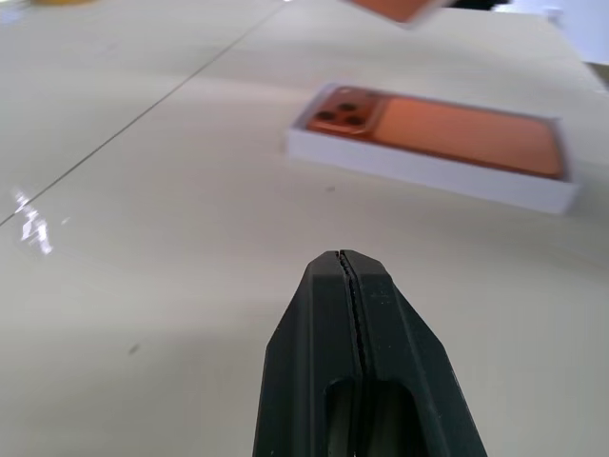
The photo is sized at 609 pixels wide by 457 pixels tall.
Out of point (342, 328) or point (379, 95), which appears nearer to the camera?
point (342, 328)

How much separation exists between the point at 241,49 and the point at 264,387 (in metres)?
0.35

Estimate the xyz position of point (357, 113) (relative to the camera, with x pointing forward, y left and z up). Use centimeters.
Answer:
(24.5, -3.4, 7.6)

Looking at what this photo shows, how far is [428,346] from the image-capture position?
65mm

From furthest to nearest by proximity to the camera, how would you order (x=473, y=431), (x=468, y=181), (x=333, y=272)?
(x=468, y=181), (x=333, y=272), (x=473, y=431)

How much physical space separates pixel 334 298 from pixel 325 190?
0.444ft

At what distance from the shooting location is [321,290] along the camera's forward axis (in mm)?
73

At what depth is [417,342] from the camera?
6.5cm

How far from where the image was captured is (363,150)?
21.7cm

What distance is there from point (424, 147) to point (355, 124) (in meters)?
0.04

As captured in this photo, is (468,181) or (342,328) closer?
(342,328)

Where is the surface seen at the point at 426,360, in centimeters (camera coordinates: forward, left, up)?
(6.3, -2.1, -2.2)

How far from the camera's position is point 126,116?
0.829 ft

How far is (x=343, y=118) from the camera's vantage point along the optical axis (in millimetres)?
240

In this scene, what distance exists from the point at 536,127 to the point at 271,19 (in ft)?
1.04

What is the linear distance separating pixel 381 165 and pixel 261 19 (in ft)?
1.02

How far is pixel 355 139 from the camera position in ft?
0.73

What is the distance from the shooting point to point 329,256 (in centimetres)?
8.7

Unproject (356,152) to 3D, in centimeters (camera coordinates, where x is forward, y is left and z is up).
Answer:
(21.7, -3.0, 4.5)

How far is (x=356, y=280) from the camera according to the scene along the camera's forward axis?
7.6cm

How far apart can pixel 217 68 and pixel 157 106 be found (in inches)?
3.09

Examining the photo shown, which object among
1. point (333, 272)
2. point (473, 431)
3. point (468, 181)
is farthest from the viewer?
point (468, 181)

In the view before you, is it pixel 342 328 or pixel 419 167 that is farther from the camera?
pixel 419 167
